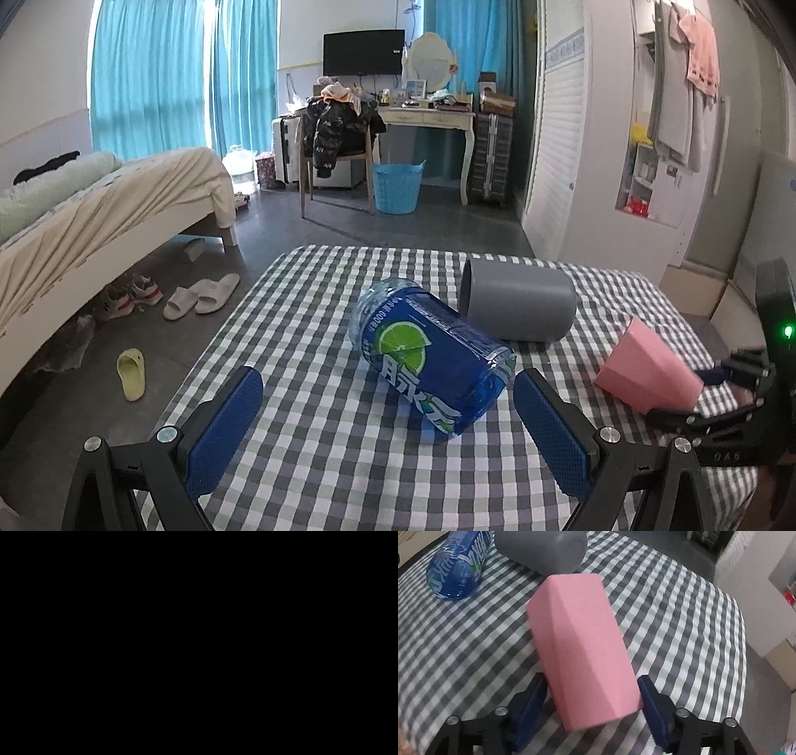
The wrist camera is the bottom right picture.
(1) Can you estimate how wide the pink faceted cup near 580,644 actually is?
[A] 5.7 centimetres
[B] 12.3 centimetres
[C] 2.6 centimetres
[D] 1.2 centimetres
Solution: A
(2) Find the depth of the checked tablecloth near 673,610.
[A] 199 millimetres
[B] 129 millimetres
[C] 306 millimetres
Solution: A
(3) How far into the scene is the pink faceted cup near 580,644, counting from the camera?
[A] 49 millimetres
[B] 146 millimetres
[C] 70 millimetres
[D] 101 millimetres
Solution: D
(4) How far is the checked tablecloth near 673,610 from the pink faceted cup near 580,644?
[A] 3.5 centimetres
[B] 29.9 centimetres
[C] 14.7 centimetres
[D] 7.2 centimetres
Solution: C
